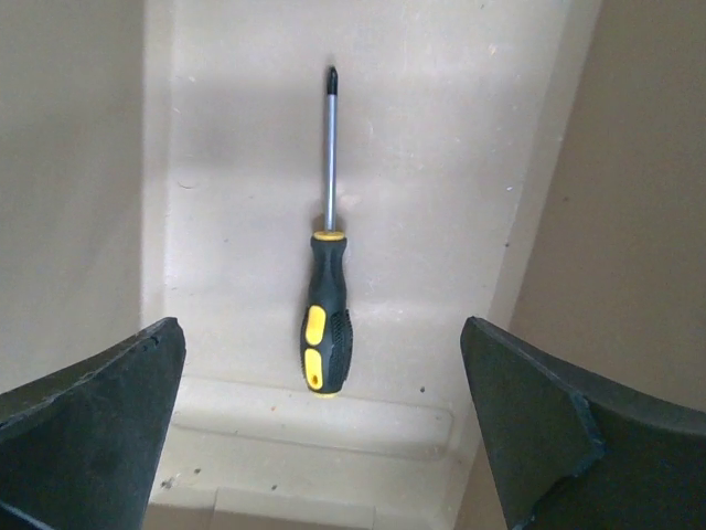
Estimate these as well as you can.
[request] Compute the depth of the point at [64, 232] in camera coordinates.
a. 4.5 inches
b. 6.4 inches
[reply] b. 6.4 inches
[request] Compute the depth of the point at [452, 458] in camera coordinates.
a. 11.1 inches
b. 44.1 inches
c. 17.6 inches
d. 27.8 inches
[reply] a. 11.1 inches
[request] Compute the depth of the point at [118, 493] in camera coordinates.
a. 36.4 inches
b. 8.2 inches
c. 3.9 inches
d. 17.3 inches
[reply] c. 3.9 inches
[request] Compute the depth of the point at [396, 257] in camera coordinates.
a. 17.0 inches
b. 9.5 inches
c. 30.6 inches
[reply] b. 9.5 inches
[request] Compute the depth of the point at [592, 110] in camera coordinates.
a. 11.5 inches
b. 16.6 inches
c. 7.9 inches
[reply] c. 7.9 inches
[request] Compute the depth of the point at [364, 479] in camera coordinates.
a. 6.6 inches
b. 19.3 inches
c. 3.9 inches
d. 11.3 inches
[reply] d. 11.3 inches
